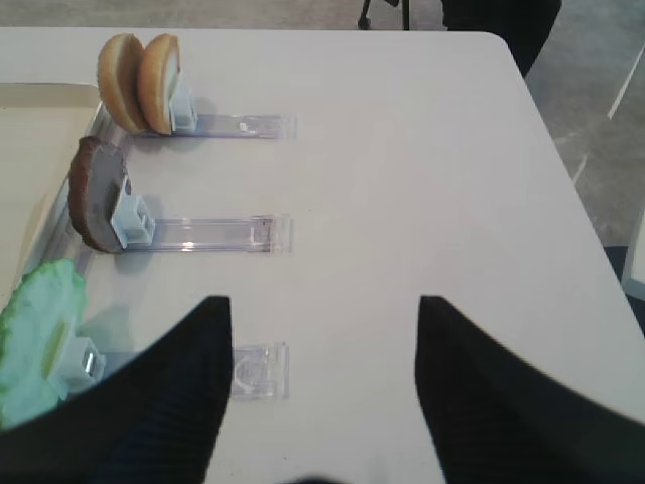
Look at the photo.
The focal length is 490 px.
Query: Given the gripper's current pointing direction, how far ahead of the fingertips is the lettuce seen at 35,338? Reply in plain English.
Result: 13.7cm more.
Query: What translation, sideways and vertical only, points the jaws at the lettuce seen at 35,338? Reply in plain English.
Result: Move 16.5cm left and 9.6cm down to align with the lettuce seen at 35,338.
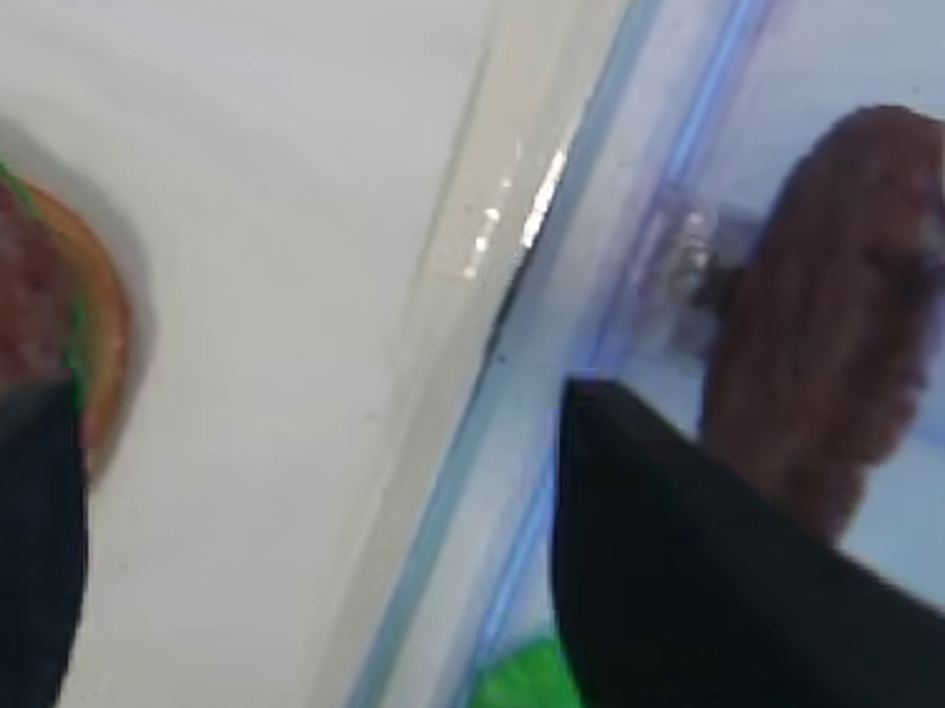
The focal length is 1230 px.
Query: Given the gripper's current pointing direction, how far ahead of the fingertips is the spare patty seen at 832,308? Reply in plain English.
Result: 7.2cm more.
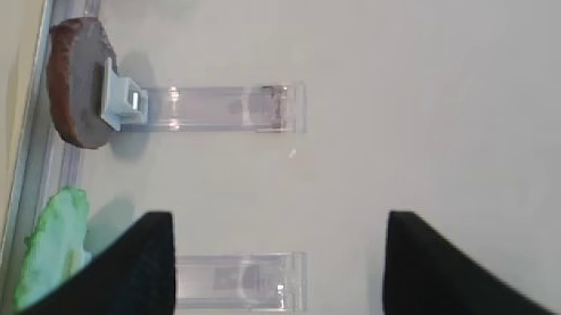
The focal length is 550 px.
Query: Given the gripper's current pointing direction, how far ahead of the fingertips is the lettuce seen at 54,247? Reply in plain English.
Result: 16.7cm more.
